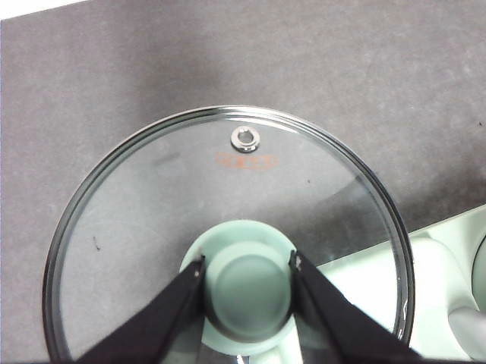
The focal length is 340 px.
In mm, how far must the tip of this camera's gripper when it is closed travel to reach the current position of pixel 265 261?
20

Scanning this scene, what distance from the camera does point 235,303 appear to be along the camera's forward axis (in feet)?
0.329

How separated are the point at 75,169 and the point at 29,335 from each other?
0.540 ft

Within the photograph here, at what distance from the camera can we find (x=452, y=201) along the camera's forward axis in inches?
15.28

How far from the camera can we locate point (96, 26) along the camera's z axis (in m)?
0.404

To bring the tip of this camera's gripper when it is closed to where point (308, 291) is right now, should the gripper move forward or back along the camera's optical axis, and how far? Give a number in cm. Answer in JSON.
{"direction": "back", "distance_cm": 3.1}

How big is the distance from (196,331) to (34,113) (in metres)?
0.366

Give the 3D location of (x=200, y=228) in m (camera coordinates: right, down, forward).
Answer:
(-0.050, 0.048, 0.357)

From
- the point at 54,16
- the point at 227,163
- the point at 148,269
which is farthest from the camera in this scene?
the point at 54,16

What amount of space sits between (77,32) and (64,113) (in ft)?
0.334

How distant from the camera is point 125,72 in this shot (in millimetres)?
394

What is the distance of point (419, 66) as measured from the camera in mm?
425

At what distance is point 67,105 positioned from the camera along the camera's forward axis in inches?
14.92

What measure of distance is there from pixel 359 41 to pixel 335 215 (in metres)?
0.222

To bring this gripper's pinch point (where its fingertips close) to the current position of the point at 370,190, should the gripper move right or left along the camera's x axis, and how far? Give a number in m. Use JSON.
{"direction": "right", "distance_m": 0.056}

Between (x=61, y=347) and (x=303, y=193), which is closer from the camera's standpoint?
(x=61, y=347)

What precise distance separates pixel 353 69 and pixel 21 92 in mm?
379

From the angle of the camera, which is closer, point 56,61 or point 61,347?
point 61,347

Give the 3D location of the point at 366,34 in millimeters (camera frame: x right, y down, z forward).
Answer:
(146, -184, 431)

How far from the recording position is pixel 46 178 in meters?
0.359

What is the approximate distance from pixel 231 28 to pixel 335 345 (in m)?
0.411

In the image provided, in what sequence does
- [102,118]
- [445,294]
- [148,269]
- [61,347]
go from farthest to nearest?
1. [102,118]
2. [148,269]
3. [445,294]
4. [61,347]

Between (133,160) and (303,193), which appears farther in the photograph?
(303,193)

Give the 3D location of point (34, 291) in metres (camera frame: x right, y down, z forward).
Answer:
(-0.206, 0.106, 0.333)

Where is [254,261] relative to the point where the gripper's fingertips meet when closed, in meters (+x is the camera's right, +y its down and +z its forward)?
(0.001, -0.006, -0.019)

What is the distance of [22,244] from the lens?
0.342m

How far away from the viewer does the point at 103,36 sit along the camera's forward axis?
0.402m
